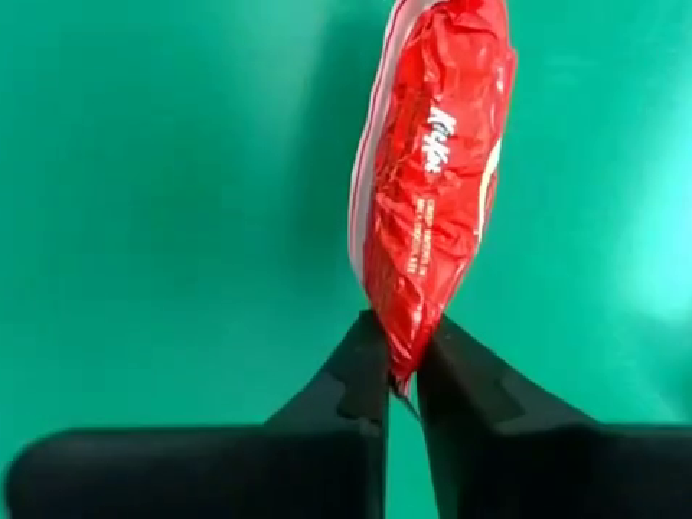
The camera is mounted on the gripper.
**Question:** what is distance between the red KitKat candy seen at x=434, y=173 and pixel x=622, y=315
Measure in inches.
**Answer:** 5.2 inches

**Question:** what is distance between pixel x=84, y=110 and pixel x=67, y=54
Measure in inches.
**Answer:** 0.4 inches

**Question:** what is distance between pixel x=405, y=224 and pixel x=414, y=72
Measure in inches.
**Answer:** 1.1 inches

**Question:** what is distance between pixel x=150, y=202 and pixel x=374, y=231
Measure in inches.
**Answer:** 2.2 inches

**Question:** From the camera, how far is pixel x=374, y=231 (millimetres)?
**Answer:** 91 millimetres

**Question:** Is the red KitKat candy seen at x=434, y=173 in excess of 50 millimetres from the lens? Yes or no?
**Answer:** Yes

